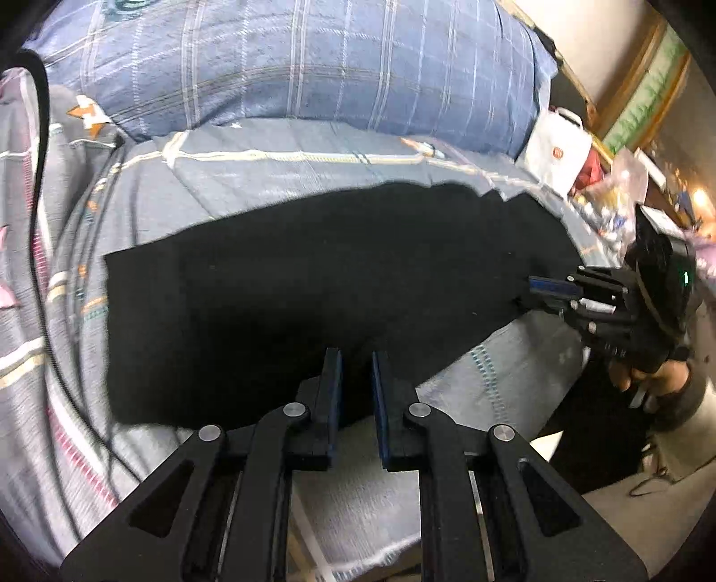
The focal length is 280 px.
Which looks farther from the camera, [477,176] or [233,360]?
[477,176]

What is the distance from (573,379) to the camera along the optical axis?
239 millimetres

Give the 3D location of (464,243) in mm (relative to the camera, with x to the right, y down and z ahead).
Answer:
(107, -48, 250)

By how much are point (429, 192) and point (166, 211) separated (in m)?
0.264

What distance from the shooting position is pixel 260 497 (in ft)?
0.149

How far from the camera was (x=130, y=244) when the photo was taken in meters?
0.159

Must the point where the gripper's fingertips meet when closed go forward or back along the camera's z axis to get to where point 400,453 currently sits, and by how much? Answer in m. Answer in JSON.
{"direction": "back", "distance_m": 0.066}

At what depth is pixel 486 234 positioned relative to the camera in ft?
0.905

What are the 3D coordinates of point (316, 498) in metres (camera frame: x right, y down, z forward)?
(-0.021, 0.112, 0.119)

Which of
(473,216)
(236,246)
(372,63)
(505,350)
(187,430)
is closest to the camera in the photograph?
(187,430)

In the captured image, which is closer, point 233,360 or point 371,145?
point 233,360

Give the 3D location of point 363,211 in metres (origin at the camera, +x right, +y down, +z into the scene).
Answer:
(0.008, -0.069, 0.229)

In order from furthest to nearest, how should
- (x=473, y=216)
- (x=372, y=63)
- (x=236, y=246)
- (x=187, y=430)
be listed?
(x=372, y=63), (x=473, y=216), (x=236, y=246), (x=187, y=430)

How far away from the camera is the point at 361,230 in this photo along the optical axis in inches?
8.43

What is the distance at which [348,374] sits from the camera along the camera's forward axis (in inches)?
5.71

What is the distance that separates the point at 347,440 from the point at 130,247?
201mm

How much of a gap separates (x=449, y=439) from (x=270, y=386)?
0.097m

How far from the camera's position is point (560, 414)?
0.205 meters

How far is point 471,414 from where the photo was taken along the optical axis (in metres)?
0.174

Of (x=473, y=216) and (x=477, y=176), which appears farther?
(x=477, y=176)

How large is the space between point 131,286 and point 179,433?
0.309 ft

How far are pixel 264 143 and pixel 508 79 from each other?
25.32 inches

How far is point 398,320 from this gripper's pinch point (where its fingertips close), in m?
0.058

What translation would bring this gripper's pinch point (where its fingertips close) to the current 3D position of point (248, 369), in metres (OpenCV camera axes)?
(-0.055, 0.005, 0.002)

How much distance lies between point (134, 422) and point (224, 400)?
5.8 cm

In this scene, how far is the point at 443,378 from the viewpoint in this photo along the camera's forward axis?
0.588 ft

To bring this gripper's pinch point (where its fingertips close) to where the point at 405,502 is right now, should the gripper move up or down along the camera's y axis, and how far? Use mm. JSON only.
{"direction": "down", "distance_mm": 93}
